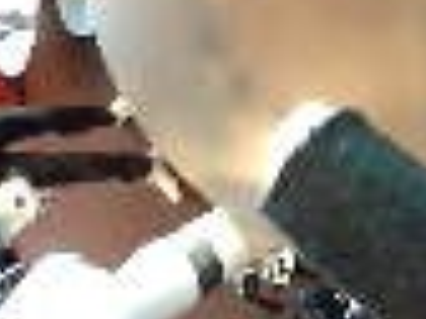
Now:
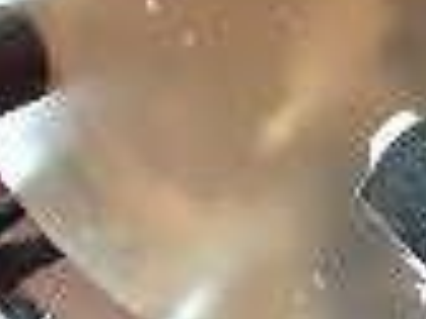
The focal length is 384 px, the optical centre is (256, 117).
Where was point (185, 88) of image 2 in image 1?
out of view
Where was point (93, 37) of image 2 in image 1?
out of view
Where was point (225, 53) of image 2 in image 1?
out of view
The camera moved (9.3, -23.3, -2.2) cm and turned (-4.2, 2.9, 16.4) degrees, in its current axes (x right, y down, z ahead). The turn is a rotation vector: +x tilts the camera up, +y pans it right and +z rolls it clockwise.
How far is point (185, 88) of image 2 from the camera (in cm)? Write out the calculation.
Same point in image 1: out of view, so can't triangulate
Depth ≈ 29.8 cm
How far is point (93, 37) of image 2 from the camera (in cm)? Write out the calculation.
Same point in image 1: out of view, so can't triangulate
Depth ≈ 32.7 cm
